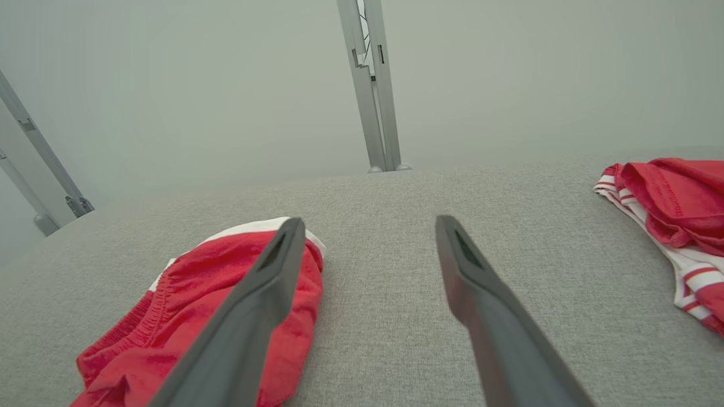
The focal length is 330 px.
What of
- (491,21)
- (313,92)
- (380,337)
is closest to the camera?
(380,337)

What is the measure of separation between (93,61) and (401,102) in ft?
2.46

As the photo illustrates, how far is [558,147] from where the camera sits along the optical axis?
68.1cm

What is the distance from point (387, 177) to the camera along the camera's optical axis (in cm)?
45.0

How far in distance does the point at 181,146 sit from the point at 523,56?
2.709 ft

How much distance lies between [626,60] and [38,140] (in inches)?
58.61

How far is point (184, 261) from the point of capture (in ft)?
0.81

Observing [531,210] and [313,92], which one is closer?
[531,210]

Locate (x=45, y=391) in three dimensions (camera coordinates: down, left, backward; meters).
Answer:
(0.151, 0.254, -0.246)

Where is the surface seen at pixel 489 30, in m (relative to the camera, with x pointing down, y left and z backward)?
(-0.316, -0.233, -0.592)

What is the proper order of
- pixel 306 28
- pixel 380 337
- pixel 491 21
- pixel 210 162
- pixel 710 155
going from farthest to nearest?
pixel 210 162
pixel 306 28
pixel 491 21
pixel 710 155
pixel 380 337

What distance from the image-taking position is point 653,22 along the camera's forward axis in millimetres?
537

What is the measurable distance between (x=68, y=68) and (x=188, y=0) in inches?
16.23

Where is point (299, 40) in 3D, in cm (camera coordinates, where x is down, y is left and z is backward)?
(-33.2, 12.8, -66.0)

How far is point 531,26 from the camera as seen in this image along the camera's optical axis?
22.68 inches

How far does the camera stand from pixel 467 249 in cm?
9.2

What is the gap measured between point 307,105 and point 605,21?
0.58 meters

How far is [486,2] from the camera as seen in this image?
569 millimetres

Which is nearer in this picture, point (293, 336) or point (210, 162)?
point (293, 336)

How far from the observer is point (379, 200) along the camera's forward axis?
389 millimetres

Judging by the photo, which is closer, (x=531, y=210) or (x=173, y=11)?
(x=531, y=210)

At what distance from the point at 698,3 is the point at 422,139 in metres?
0.51

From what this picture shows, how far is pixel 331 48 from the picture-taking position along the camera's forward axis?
659 millimetres
